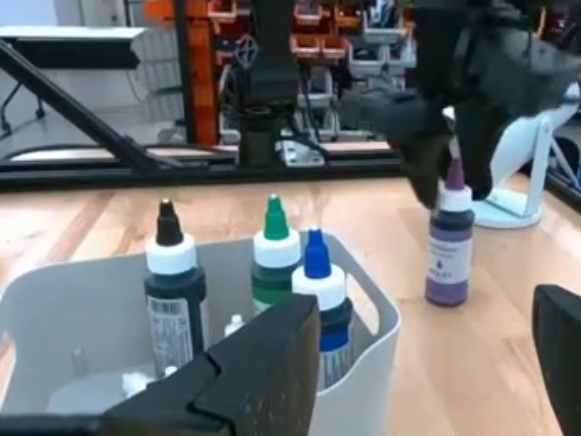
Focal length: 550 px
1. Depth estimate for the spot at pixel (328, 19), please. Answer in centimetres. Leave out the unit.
220.8
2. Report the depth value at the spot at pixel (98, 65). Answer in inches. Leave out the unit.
157.0
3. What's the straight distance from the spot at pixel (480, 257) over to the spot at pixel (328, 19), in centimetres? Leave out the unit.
190.1
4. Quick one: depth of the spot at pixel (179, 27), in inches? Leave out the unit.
96.9
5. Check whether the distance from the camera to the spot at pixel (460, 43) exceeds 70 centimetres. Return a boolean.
False
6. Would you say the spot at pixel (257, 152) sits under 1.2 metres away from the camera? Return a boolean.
True
